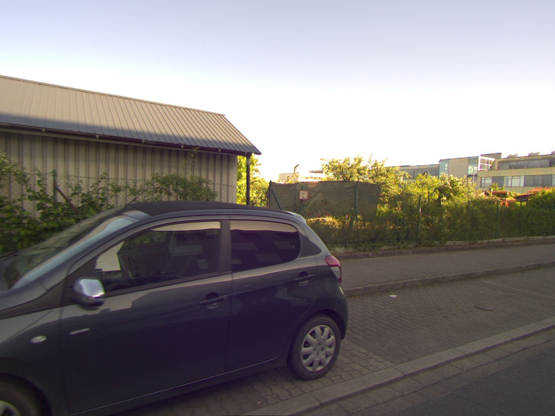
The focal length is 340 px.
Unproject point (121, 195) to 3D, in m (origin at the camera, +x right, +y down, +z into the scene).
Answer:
(-2.99, -0.24, 6.37)

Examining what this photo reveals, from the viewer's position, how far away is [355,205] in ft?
34.4

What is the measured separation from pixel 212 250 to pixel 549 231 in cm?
1759

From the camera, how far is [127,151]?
6383mm

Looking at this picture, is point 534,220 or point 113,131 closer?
point 113,131

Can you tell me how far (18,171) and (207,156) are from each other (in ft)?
11.2

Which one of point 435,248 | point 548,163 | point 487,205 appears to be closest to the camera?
point 435,248

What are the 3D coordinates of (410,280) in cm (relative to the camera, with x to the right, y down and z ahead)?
(243, 129, 642)

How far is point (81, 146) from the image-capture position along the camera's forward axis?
19.5 feet

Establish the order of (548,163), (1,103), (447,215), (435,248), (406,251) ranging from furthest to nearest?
1. (548,163)
2. (447,215)
3. (435,248)
4. (406,251)
5. (1,103)

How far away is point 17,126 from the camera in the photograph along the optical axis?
16.5ft

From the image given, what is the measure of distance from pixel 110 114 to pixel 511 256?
10.5m

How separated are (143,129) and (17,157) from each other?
2.09m

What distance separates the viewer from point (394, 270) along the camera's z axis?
6913 millimetres

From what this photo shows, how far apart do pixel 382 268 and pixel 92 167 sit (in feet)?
19.2

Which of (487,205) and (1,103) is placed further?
(487,205)

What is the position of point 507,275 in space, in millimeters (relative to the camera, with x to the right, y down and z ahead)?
(5065, 1423, 7805)

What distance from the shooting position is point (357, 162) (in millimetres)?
11956

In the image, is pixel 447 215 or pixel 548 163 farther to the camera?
pixel 548 163

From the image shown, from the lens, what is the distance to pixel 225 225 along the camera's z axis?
259cm

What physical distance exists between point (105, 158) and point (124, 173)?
1.32 feet

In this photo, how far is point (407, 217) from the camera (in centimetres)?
977

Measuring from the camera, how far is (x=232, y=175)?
7.63 meters
